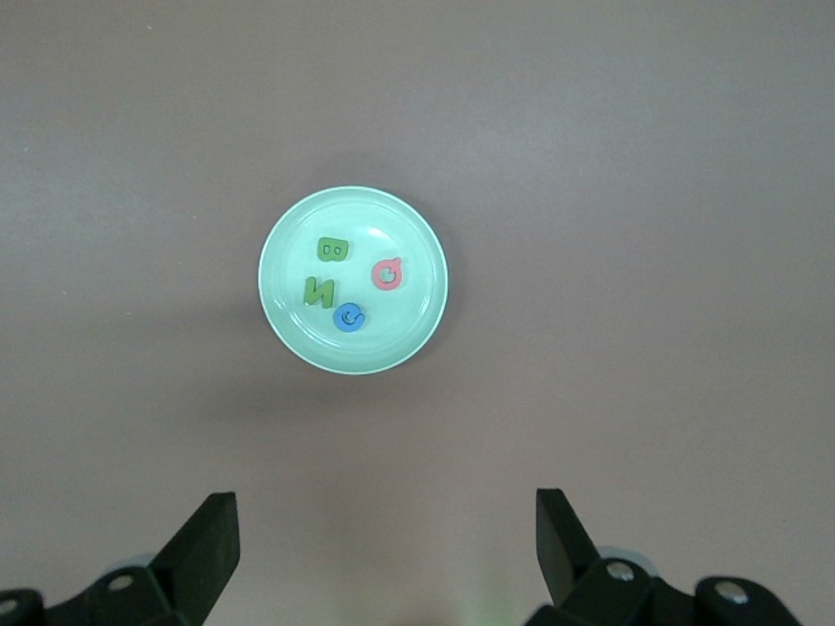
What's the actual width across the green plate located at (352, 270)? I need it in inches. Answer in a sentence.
In reality, the green plate located at (352, 270) is 7.7 in wide.
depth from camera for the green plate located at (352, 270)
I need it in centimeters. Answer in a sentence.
The green plate located at (352, 270) sits 54.5 cm from the camera.
